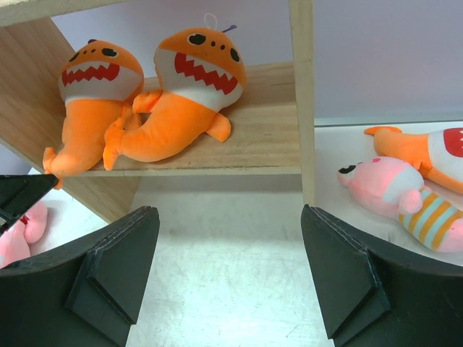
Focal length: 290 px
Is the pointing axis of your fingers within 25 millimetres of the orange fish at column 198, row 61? No
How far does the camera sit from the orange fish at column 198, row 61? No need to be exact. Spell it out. Three hundred forty-two millimetres
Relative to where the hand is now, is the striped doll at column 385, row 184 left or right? Right
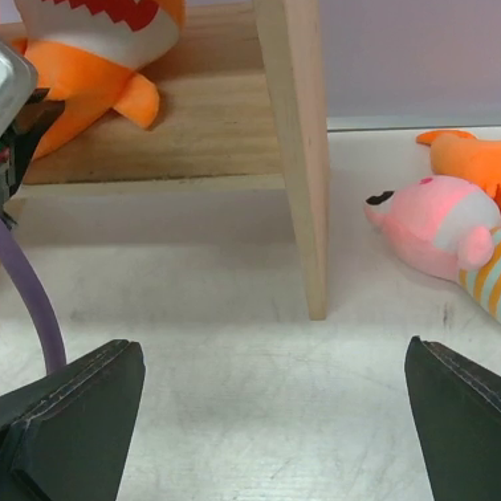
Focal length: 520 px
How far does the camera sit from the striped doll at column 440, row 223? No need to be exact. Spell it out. Four hundred fifty-four millimetres
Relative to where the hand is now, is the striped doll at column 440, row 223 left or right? Right
